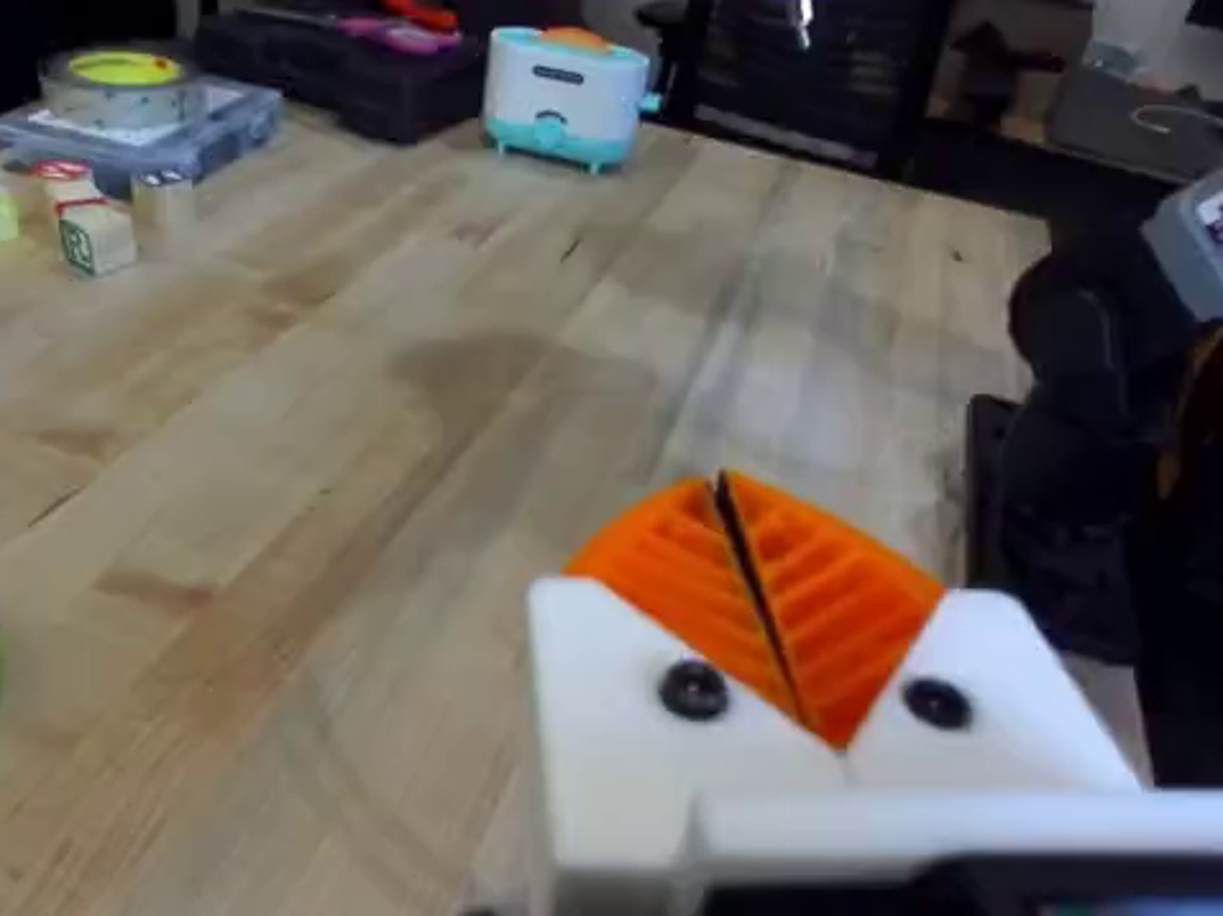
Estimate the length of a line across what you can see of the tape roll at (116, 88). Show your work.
Physical span ~ 10.8 cm
Edge pixels: (42, 89), (200, 89)
Span in the image = 200 - 42 = 158 px
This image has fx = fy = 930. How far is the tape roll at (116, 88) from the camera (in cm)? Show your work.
Depth = focal length * physical span / span in the image = 930 * 10.8 / 158 = 63.6 cm
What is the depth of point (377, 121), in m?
0.790
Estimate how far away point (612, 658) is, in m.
0.123
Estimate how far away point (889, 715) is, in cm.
11.5
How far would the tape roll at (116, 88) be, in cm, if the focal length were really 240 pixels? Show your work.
Depth = focal length * physical span / span in the image = 240 * 10.8 / 158 = 16.4 cm
